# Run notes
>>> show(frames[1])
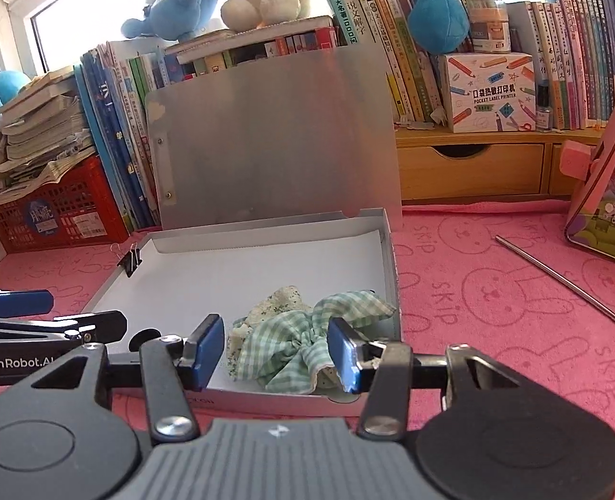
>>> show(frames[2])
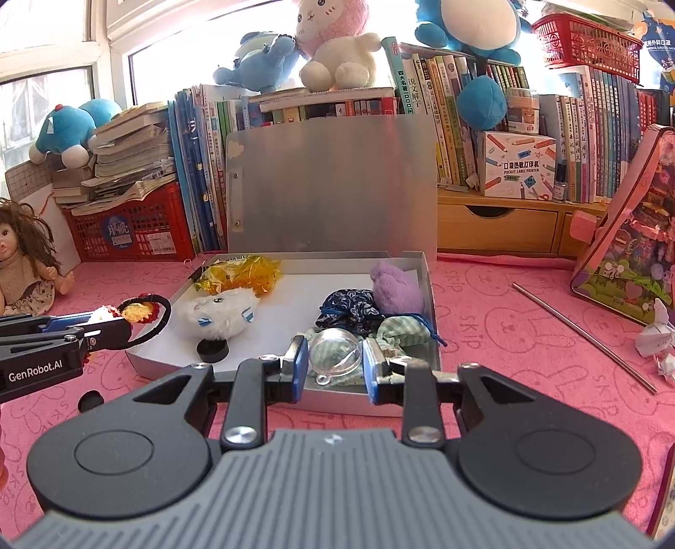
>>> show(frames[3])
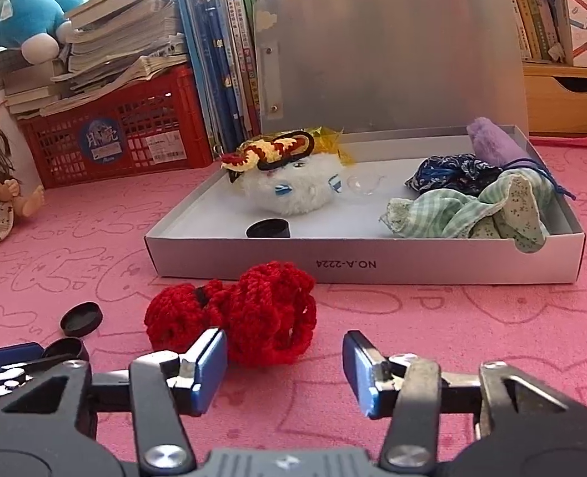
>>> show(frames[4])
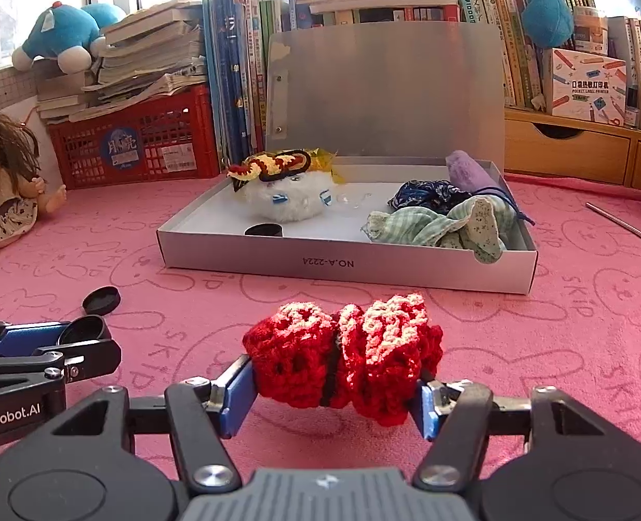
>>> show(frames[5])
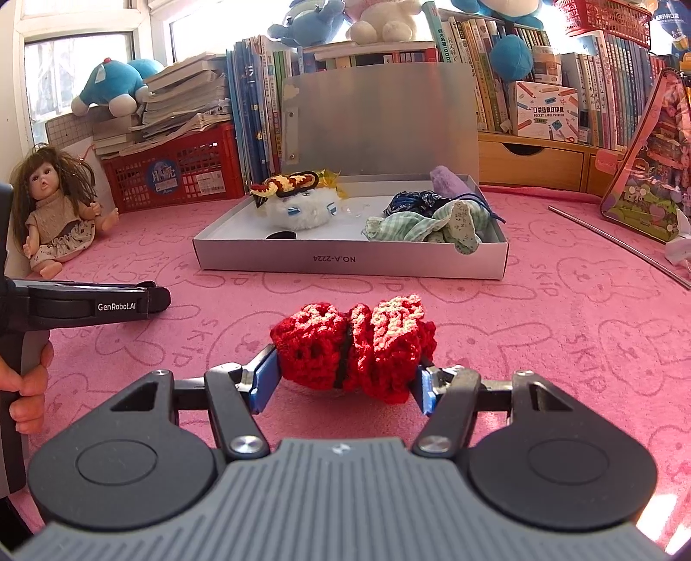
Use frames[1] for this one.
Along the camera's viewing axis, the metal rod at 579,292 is 25.4 cm out.
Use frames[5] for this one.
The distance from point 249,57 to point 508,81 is 43.9 cm.
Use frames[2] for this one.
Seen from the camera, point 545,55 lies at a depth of 36.2 cm.
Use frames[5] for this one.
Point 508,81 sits 42.2 cm from the camera.
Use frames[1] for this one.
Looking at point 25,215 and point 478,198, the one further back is point 25,215.
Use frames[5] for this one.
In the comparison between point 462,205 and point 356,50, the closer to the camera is point 462,205.
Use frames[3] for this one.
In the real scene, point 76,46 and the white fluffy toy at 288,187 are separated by 45.4 cm, point to point.
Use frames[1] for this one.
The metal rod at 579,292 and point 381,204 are 23.6 cm apart.
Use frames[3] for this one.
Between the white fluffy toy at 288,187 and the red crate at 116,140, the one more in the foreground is the white fluffy toy.
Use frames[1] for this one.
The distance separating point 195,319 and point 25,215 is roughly 47.4 cm.
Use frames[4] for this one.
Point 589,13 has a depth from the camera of 34.3 cm.
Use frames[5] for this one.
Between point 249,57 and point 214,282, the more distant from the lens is point 249,57.
